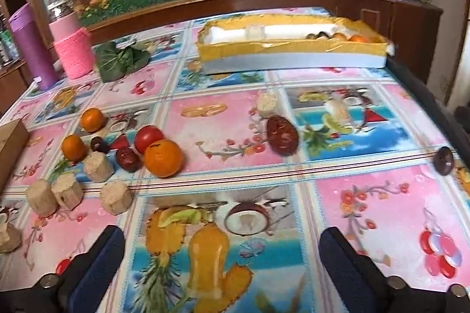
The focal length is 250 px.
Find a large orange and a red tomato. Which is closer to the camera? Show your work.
Large orange: at (164, 157), depth ≈ 21.4 cm
Red tomato: at (147, 135), depth ≈ 24.0 cm
Comparison: 21.4 < 24.0
Answer: large orange
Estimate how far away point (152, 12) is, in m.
1.129
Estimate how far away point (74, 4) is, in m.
1.116
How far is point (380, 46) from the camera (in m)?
0.298
